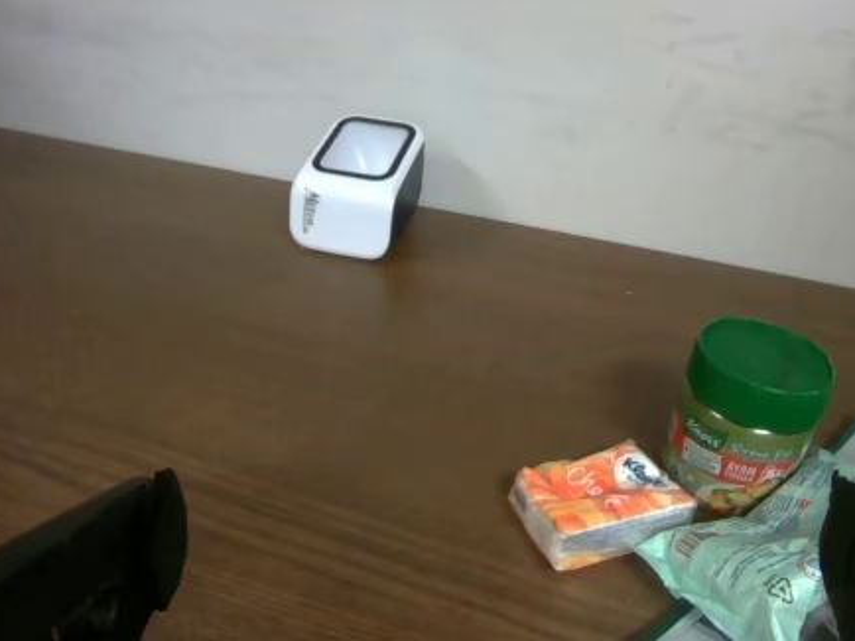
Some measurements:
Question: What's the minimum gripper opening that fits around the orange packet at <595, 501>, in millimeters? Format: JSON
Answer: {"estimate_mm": 47}

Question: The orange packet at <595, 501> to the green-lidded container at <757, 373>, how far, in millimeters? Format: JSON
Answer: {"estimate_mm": 96}

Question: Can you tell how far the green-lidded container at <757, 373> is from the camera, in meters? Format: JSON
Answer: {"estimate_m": 0.296}

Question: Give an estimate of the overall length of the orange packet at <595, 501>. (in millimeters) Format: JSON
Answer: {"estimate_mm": 75}

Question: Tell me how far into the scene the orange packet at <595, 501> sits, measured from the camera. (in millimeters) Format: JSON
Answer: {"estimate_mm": 296}

